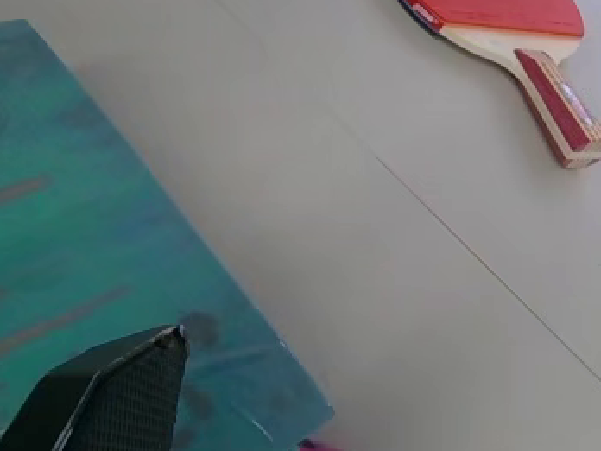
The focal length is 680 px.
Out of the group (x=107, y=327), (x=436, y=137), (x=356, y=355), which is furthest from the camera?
(x=436, y=137)

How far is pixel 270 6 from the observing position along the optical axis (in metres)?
0.38

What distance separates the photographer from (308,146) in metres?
0.33

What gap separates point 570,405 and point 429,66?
0.21m

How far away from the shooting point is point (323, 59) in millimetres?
370

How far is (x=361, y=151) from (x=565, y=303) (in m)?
0.13

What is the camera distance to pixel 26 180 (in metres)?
0.21

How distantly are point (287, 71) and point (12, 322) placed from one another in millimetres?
211

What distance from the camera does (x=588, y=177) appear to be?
1.310 ft

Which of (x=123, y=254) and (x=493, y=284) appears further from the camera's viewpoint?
(x=493, y=284)

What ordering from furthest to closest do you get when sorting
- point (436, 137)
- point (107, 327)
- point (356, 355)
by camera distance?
point (436, 137) → point (356, 355) → point (107, 327)

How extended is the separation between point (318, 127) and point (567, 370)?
16.7cm

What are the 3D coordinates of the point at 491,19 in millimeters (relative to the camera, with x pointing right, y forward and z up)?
(121, 434, 130)

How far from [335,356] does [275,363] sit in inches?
2.56

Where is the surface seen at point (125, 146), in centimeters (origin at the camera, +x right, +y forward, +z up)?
(-5.8, 23.6, 2.6)

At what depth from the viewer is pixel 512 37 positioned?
17.05 inches

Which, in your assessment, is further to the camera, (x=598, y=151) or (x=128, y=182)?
(x=598, y=151)

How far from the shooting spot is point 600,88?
46.3 cm

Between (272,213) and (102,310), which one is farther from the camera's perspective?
(272,213)

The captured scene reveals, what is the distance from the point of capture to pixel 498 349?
0.989ft

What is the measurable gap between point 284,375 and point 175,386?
104 millimetres

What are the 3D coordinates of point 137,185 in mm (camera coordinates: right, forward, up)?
(-52, 227, 12)

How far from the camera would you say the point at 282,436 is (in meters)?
0.19
